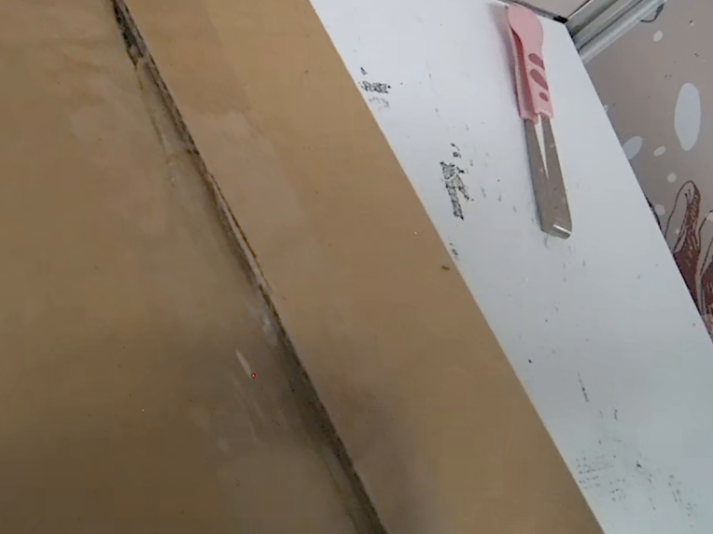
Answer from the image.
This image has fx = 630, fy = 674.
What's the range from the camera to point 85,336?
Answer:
4.1 inches
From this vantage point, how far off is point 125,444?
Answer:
4.0 inches
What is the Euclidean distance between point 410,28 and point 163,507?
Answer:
19.5 inches
